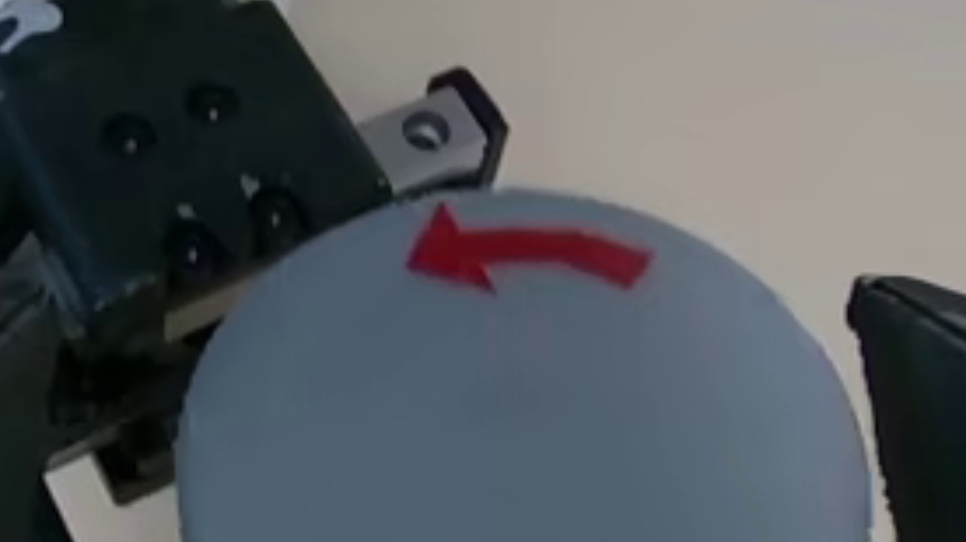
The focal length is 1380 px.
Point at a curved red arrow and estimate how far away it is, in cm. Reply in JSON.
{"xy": [446, 250], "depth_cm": 11.5}
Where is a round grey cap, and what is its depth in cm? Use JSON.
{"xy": [523, 473], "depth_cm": 10.1}
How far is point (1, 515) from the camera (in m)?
0.11
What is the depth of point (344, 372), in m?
0.11
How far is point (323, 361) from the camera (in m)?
0.11
